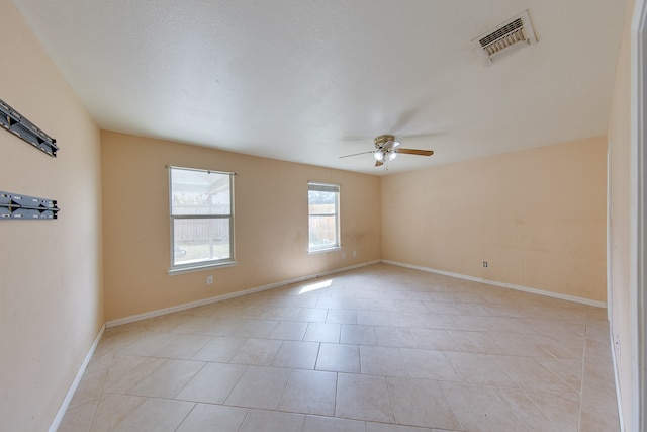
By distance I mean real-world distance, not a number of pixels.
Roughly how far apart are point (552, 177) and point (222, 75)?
4.78m

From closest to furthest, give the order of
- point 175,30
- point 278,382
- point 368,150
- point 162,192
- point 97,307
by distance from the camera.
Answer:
point 175,30 < point 278,382 < point 97,307 < point 162,192 < point 368,150

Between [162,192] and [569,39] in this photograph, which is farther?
[162,192]

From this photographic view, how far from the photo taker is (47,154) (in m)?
1.52

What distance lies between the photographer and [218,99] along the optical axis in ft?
6.91

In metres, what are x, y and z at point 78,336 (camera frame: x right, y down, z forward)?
(-2.10, 1.03, 1.96)

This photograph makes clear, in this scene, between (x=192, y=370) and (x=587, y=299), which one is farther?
(x=587, y=299)

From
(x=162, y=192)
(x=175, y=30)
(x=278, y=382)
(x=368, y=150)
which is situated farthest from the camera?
(x=368, y=150)

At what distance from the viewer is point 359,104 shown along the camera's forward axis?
222 centimetres

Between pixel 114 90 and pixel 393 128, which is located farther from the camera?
pixel 393 128

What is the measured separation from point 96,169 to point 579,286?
21.8ft

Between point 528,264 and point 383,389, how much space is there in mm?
3700

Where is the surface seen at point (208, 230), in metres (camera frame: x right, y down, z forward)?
(-1.80, 0.22, 3.59)

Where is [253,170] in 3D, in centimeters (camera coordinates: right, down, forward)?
(-123, -79, 399)

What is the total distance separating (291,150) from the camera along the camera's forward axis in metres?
3.72

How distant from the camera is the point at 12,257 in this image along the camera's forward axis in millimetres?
1157

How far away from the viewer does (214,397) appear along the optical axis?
5.65ft

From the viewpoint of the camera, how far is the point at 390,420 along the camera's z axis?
1.52 m

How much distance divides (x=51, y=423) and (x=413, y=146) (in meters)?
4.45

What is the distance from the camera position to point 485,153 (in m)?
4.02

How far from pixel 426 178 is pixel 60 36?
5523mm

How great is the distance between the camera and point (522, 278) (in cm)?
394

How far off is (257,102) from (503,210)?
14.6 ft
